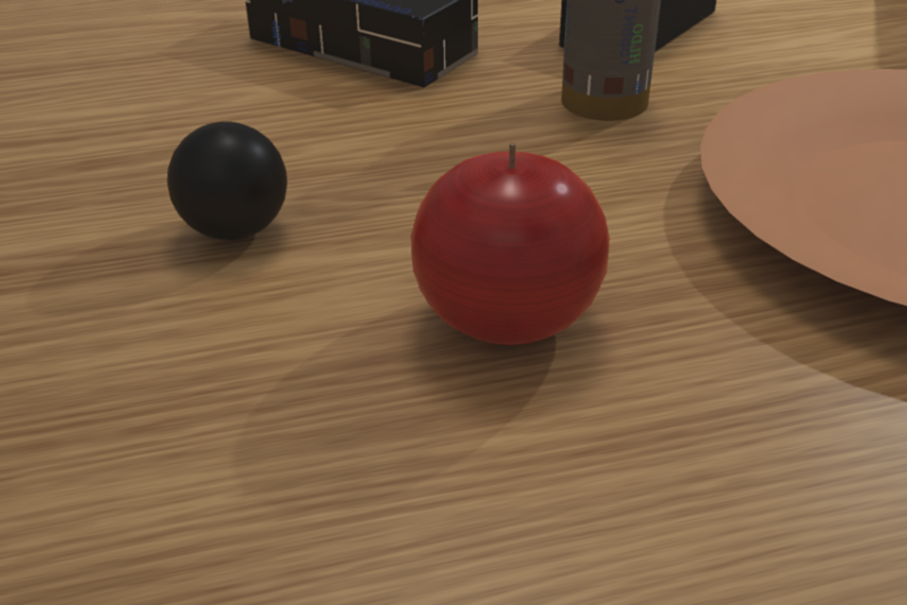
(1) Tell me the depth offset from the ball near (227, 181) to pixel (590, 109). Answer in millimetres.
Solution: 136 millimetres
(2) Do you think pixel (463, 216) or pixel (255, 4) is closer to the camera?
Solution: pixel (463, 216)
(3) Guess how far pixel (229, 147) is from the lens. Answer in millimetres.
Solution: 462 millimetres
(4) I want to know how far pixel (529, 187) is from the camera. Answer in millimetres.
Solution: 390 millimetres
